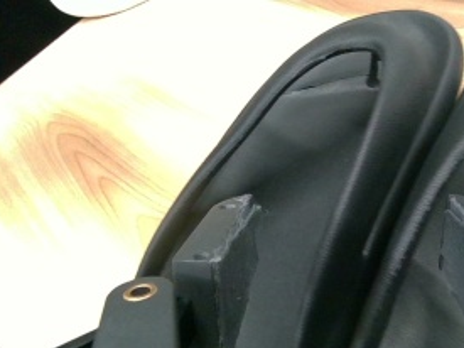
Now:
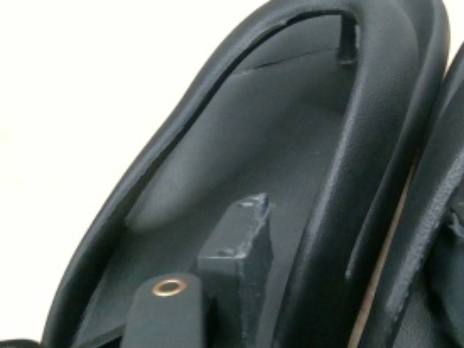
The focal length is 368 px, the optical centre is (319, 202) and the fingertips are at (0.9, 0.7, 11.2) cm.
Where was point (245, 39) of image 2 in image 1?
[294, 70]
